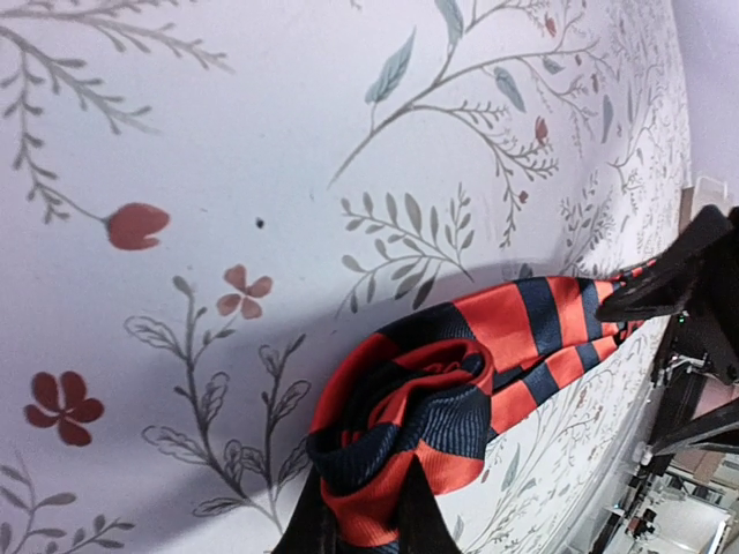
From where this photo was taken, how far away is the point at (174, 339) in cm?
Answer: around 7.1 cm
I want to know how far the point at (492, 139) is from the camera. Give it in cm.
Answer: around 12.1 cm
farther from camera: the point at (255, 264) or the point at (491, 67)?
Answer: the point at (491, 67)
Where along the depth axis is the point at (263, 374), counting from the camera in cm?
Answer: around 8.5 cm
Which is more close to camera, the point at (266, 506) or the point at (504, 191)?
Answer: the point at (266, 506)
